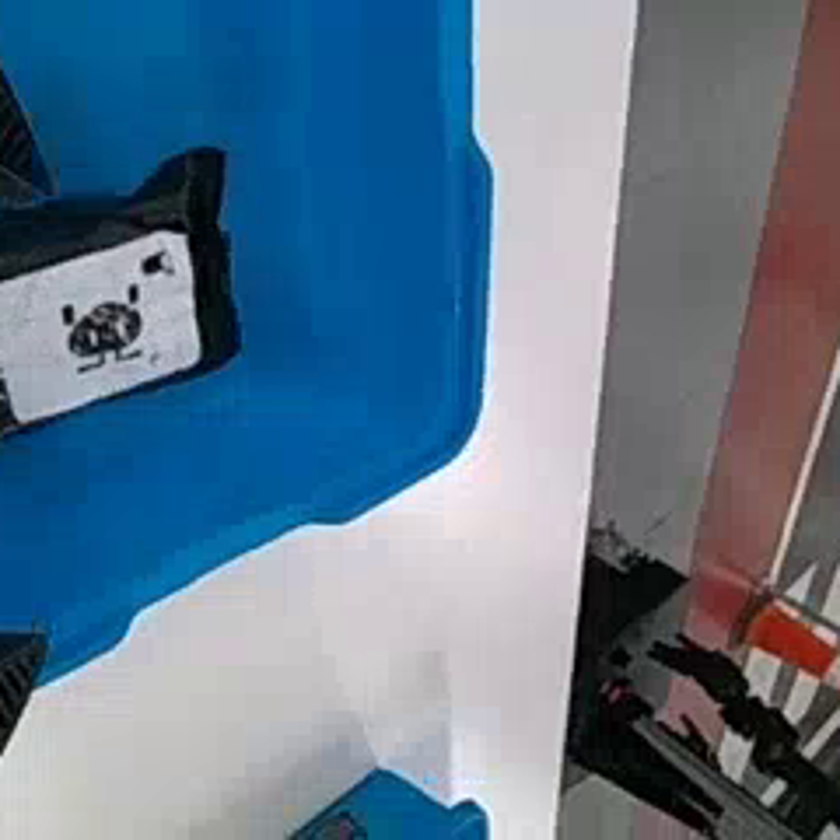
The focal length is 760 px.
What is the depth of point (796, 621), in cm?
359.4
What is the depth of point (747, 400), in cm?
260.1
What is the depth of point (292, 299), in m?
0.327
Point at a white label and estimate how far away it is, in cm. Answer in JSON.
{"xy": [96, 330], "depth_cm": 23.9}
